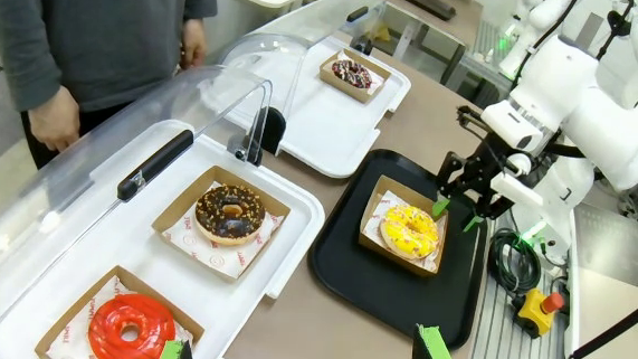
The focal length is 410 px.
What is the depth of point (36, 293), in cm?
42.0
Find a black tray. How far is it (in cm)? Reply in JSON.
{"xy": [403, 299], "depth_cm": 55.4}
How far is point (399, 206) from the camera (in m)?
0.63
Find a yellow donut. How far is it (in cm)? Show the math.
Position in the image: (408, 229)
Opposite edges: (388, 210), (430, 253)
Apparent span = √((430 - 388)² + (253 - 210)²) = 60 px
Physical span ≈ 9.2 cm
Depth = focal length × physical span / apparent span = 410 × 9.2 / 60 = 62.9 cm
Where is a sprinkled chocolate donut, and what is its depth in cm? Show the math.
Position in the image: (229, 210)
Opposite edges: (196, 214), (265, 214)
Apparent span = 265 - 196 = 69 px
Physical span ≈ 9.2 cm
Depth = focal length × physical span / apparent span = 410 × 9.2 / 69 = 54.7 cm
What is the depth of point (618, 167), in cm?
43.0
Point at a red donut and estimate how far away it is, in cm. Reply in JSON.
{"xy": [140, 313], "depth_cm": 40.9}
